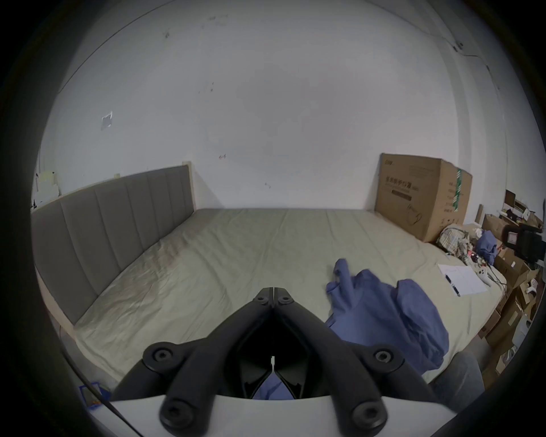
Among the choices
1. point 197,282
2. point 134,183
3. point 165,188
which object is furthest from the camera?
point 165,188

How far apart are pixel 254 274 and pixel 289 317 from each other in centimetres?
46.4

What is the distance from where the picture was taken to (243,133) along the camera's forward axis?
1038 mm

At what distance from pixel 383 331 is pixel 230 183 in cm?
120.2

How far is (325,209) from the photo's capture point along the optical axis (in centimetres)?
119.3

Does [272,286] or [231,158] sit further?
[231,158]

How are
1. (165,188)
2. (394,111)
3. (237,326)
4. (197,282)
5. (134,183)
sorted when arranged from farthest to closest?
(394,111) > (165,188) > (134,183) > (197,282) > (237,326)

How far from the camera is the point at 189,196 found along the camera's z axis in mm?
1075

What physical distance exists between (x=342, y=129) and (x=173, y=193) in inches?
49.07

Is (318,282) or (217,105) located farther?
(217,105)

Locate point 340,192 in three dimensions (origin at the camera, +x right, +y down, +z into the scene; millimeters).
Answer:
(528, -210, 1193)

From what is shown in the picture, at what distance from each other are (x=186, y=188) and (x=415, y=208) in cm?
153.5

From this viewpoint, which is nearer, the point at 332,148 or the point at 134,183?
the point at 134,183

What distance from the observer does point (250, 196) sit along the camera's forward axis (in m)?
1.20

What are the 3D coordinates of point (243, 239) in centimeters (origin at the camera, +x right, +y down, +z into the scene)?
(-13.9, 9.4, 73.6)

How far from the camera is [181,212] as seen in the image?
37.48 inches

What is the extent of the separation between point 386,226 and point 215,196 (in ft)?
4.11

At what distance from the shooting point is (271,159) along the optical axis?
1.11 meters

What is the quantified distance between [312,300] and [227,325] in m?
0.41

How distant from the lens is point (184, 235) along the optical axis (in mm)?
757

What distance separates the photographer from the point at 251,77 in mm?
874

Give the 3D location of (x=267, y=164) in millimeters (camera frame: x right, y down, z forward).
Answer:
(-42, -392, 1123)

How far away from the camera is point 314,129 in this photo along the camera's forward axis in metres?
1.03
